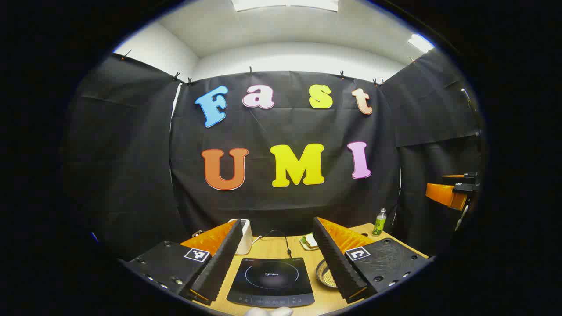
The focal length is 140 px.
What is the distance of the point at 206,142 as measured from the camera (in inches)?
32.78

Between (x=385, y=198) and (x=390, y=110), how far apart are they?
852 mm

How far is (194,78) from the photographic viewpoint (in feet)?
2.935

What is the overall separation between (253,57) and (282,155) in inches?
43.38

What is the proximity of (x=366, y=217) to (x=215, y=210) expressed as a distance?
106.6 centimetres

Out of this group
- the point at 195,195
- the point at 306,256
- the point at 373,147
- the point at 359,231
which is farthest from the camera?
the point at 373,147

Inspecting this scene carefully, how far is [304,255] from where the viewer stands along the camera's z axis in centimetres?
53.1

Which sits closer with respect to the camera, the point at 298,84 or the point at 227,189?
the point at 227,189

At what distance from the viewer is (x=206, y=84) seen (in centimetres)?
85.4

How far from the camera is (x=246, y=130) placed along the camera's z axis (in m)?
0.864

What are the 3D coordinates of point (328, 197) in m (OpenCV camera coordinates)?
(0.317, 0.278, 0.855)

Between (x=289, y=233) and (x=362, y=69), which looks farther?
(x=362, y=69)

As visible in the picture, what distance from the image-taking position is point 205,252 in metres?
0.064

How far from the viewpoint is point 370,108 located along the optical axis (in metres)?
0.917

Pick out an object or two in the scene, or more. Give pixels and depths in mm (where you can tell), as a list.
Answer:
- green bottle (380, 222): 547 mm
- black induction cooktop (272, 281)

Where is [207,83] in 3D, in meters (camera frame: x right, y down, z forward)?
(-0.583, -0.703, 0.857)

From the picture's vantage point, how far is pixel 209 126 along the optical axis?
84.2cm

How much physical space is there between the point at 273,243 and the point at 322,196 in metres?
0.452
